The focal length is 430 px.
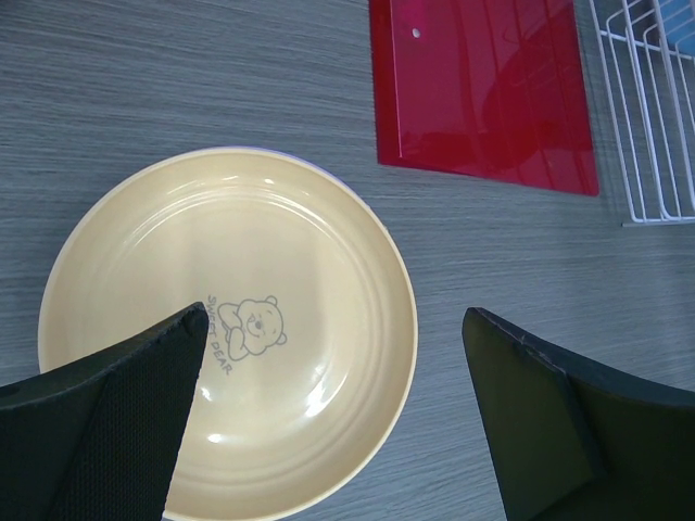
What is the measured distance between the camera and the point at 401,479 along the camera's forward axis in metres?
0.281

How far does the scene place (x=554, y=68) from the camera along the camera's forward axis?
0.411 metres

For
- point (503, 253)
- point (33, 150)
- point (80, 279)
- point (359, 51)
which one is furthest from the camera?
point (503, 253)

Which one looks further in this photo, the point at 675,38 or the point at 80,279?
the point at 675,38

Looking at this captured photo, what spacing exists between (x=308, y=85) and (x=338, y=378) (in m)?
0.203

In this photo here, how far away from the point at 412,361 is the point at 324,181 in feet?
0.398

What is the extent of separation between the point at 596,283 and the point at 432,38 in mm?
261

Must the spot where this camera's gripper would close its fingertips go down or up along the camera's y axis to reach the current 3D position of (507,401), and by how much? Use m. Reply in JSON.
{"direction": "down", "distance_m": 0.018}

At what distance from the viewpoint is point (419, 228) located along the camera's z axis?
32.1 centimetres

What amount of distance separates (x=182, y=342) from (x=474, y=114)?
12.26 inches

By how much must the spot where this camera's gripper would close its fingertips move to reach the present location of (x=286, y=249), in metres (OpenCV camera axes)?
(-0.035, -0.027, 0.116)

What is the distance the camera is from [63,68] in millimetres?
241

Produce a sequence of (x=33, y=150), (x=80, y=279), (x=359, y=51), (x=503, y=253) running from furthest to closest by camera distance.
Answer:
1. (x=503, y=253)
2. (x=359, y=51)
3. (x=33, y=150)
4. (x=80, y=279)

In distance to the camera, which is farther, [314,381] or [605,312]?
[605,312]

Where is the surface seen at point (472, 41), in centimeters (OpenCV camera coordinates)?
(10.8, -19.2, 36.6)

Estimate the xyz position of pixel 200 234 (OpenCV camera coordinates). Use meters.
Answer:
(-0.085, -0.016, 0.245)

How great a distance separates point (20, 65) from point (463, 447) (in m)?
0.364

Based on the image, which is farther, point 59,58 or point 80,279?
point 59,58

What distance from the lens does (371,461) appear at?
0.275m

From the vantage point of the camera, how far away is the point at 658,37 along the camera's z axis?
499 mm

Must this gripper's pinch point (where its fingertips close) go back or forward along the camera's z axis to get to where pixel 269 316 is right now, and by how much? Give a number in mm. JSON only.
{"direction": "forward", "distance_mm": 105}

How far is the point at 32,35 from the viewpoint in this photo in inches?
9.34

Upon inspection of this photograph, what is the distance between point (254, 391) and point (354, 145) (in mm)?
181

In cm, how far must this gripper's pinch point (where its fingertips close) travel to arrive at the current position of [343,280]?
12.7

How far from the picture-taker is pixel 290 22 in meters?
0.306

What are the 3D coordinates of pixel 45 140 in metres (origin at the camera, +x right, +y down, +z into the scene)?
(-0.167, -0.067, 0.231)

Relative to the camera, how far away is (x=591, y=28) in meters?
0.455
